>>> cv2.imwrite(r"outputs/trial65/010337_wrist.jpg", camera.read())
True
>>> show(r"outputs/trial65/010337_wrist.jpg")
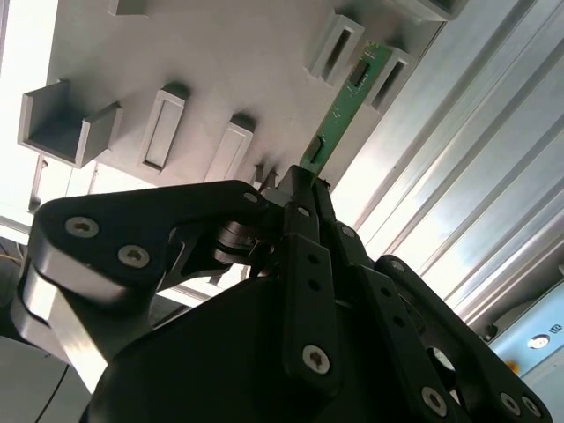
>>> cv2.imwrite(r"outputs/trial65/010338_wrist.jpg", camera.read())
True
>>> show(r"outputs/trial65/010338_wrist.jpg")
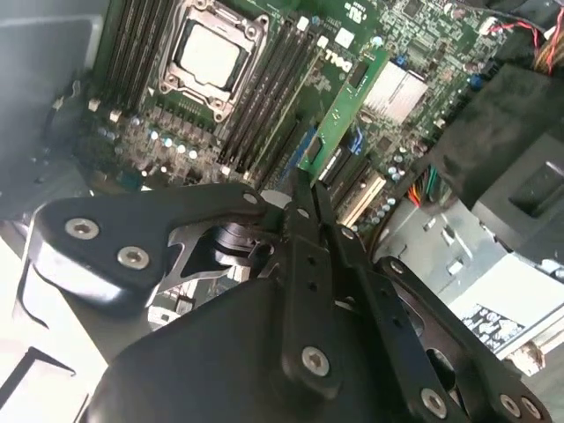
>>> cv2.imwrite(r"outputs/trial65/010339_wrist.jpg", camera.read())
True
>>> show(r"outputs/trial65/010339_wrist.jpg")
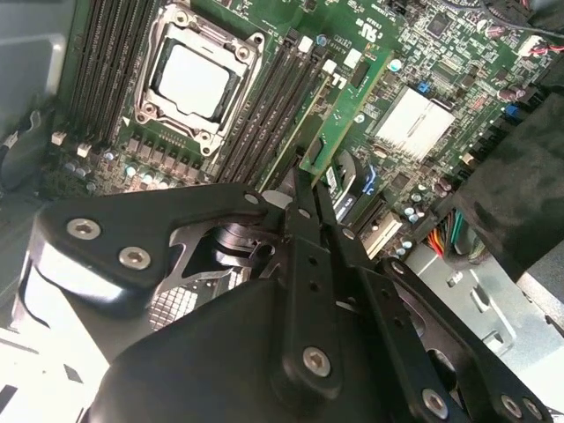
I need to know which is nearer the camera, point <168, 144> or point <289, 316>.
point <289, 316>
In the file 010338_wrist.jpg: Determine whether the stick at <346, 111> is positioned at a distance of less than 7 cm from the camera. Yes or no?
no
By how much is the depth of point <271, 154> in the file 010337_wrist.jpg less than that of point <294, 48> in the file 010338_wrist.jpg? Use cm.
5.3 cm
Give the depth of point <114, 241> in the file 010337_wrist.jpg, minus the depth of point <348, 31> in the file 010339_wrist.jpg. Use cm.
-16.3 cm
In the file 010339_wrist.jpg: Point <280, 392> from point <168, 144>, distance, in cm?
25.5 cm
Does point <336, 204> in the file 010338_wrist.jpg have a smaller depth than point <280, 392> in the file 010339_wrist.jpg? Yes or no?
no
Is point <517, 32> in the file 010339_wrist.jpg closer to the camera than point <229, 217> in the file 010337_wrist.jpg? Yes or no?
no
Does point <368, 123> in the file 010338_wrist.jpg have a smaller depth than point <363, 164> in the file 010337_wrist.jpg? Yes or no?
no
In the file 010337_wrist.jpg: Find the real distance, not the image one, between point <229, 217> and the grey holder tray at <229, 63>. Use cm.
14.6 cm
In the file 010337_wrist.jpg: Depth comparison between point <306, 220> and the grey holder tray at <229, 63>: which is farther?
the grey holder tray at <229, 63>
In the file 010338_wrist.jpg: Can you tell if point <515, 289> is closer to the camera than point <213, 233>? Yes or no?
no
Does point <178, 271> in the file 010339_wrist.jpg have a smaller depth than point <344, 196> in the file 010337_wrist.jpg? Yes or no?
yes
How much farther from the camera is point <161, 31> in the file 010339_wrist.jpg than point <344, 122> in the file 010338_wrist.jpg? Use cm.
7.5 cm
